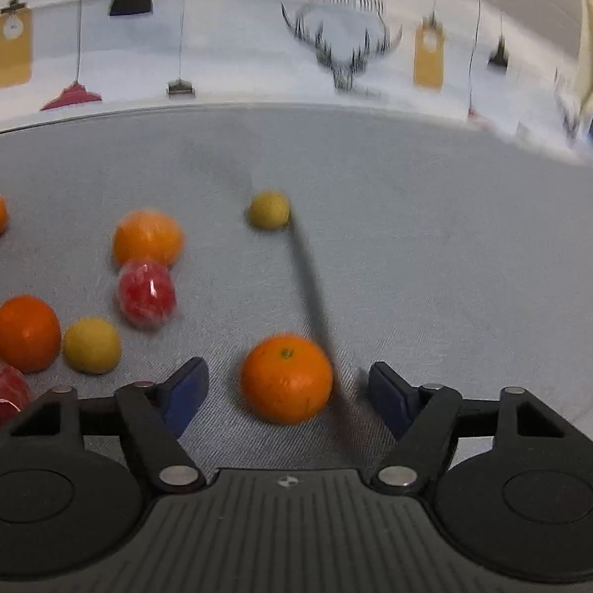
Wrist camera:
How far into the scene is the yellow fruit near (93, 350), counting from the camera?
around 144 mm
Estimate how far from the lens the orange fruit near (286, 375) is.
around 142 mm
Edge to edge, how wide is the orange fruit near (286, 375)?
around 38 mm
